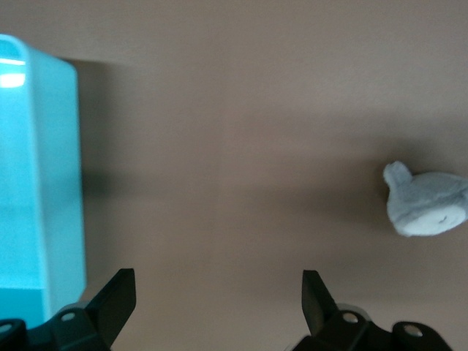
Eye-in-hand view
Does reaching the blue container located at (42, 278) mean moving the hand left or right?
left
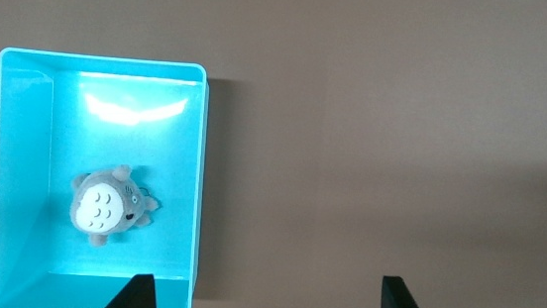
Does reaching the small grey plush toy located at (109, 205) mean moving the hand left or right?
left
